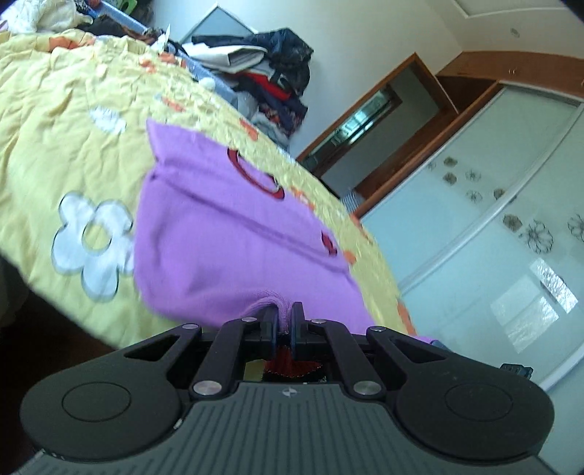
The 3D distance between point [455, 104] and point [415, 215] comes to 2.02 m.
Seen from the camera, point [368, 443] lies at a depth of 0.04 m.
The depth of point [430, 192] is 1.49 m.
Going straight from point [207, 384] to point [338, 78] covers 2.87 m.
From where the picture was taken, point [455, 104] is about 2.37 m away.
